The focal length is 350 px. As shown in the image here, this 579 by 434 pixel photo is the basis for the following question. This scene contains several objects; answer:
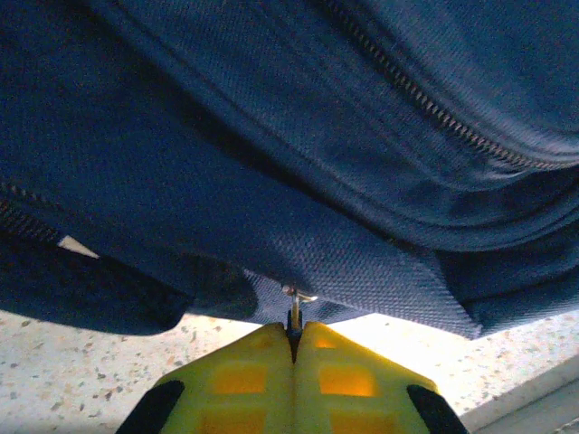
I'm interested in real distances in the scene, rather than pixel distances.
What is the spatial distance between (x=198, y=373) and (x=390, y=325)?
106 mm

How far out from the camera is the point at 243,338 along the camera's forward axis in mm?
80

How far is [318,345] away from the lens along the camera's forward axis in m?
0.078

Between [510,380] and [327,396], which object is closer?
[327,396]

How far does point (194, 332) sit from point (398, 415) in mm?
95

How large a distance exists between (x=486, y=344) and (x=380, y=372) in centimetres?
12.5

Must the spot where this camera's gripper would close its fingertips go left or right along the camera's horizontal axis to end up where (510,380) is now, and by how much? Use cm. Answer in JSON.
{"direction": "right", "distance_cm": 10.4}

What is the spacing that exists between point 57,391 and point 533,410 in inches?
8.08

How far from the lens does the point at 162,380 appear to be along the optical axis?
0.065m

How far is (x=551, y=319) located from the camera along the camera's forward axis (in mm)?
171

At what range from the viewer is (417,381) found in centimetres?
6.4

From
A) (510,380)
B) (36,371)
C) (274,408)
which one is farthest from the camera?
(510,380)

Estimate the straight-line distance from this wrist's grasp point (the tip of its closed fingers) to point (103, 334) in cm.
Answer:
7.6

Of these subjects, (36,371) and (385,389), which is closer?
(385,389)

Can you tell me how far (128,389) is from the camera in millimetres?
127

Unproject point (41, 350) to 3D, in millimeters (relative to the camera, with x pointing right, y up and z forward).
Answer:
(-86, -47, 121)

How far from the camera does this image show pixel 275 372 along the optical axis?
0.068m

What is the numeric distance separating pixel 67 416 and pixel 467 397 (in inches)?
6.45

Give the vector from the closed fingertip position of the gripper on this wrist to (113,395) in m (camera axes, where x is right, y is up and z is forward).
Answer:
(-0.065, -0.030, 0.033)

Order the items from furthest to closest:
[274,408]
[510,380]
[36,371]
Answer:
[510,380] → [36,371] → [274,408]

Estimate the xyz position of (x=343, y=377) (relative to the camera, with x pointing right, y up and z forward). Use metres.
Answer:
(0.011, -0.033, 0.071)

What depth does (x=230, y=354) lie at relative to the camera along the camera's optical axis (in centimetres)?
7.4

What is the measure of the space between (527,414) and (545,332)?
40 millimetres

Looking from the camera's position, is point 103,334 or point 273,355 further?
point 103,334

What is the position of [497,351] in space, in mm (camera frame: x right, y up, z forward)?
(98, -63, 164)

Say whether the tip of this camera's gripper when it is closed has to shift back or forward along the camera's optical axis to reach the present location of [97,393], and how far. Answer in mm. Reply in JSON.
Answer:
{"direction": "forward", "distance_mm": 32}

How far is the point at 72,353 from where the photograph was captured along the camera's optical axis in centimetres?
12.3
